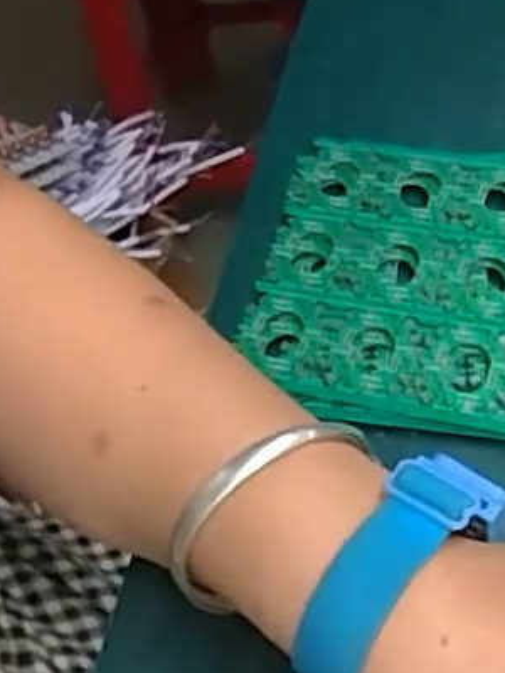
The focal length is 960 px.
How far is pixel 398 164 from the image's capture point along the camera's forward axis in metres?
0.388

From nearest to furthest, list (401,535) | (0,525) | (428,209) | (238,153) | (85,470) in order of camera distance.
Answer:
(401,535), (85,470), (428,209), (0,525), (238,153)

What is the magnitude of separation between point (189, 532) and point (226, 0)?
133.0cm

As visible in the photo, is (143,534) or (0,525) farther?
(0,525)

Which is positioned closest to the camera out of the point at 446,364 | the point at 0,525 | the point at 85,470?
the point at 85,470

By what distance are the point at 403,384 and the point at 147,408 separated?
0.098 metres

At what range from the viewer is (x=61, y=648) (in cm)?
36.6

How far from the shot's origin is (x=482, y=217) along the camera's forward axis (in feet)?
1.196

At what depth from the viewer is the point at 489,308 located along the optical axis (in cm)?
34.0

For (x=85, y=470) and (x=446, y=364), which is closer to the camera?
(x=85, y=470)

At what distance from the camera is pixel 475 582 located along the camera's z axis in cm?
22.5

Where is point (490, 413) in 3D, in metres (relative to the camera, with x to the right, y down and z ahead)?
(0.080, 0.026, 0.317)

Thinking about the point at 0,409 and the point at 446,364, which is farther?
the point at 446,364

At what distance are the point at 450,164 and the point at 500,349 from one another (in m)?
0.090

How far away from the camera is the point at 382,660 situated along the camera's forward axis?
0.714 ft

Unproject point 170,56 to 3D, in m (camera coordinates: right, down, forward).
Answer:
(-0.139, -0.478, 1.614)

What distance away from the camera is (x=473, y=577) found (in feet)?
0.743

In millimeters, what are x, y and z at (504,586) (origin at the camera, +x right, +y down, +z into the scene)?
(58, 58, 222)

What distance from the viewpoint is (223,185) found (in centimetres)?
100.3

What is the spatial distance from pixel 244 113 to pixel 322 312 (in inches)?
53.48

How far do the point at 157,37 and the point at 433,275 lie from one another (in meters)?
1.347

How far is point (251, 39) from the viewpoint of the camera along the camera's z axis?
152.3 centimetres

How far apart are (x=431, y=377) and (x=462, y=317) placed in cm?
2.7
